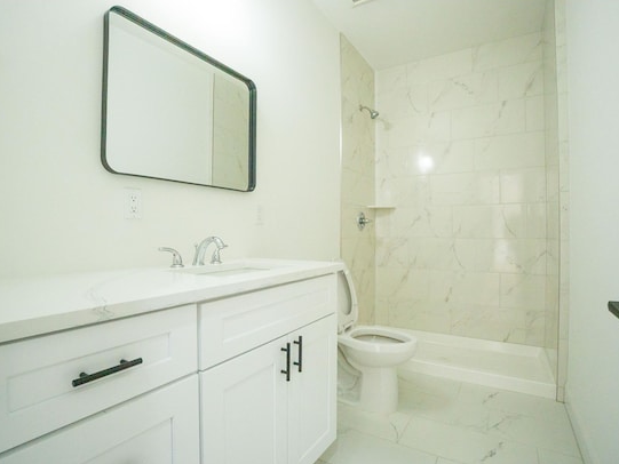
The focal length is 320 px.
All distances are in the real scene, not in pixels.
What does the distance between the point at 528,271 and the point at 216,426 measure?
2.57 m

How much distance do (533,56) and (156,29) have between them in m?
2.72

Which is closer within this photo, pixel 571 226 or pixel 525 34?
pixel 571 226

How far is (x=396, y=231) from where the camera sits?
2.97 metres

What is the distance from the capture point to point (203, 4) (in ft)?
4.47

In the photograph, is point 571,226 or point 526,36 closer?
point 571,226

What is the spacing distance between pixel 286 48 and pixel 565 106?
5.20ft

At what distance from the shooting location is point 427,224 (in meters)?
2.86

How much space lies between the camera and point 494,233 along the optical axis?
8.61ft

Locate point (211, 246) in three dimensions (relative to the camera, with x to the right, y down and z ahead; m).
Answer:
(-0.43, 0.06, 1.40)

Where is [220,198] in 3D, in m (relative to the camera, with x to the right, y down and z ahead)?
(-0.41, -0.15, 1.45)

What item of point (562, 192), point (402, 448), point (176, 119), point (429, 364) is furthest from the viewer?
point (429, 364)

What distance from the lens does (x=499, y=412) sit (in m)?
1.85

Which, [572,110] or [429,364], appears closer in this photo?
[572,110]

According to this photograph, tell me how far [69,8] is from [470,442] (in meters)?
2.34

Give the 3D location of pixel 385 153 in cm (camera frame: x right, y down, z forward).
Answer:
(70, -73, 303)

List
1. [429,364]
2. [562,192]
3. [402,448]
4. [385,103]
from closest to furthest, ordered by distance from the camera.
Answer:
[402,448], [562,192], [429,364], [385,103]

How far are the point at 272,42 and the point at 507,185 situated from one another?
205 centimetres

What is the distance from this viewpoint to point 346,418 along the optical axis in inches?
69.1

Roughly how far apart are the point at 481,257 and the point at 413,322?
2.60 ft

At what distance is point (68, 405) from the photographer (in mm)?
524

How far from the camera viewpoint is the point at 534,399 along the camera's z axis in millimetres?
1991

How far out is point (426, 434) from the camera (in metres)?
1.62
